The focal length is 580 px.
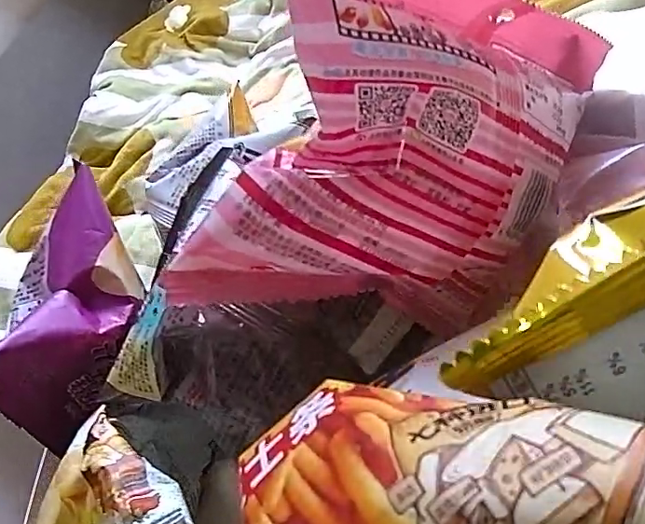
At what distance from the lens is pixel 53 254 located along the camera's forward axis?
26.9 centimetres

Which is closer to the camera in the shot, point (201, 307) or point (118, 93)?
point (201, 307)

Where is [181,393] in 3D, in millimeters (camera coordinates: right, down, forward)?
(-57, 49, 218)

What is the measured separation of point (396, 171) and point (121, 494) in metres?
0.151

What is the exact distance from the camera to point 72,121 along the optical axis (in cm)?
123.3

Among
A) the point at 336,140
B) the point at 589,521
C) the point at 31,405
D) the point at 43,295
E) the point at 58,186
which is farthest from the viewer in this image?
the point at 58,186

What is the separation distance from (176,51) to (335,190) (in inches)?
41.98

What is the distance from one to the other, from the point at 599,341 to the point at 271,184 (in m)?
0.105

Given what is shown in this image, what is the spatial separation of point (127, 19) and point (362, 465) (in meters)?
1.589

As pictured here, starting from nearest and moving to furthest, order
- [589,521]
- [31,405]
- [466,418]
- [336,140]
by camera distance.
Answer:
1. [589,521]
2. [466,418]
3. [336,140]
4. [31,405]

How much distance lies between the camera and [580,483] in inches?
2.22

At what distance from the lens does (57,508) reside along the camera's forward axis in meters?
0.203

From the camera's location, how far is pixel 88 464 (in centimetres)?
20.6

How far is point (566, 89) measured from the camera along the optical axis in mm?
171

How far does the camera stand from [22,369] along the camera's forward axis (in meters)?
0.233

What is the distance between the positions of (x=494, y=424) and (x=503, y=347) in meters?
0.022

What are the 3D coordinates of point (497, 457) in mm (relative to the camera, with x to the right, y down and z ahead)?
(21, 24, 65)

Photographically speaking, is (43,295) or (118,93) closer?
(43,295)

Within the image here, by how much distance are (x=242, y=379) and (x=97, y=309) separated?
0.307 feet

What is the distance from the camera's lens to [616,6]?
531mm

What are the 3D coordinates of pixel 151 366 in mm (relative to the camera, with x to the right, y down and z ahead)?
(-69, 39, 220)

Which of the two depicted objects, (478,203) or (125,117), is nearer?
(478,203)

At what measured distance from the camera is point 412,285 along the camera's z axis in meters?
0.178
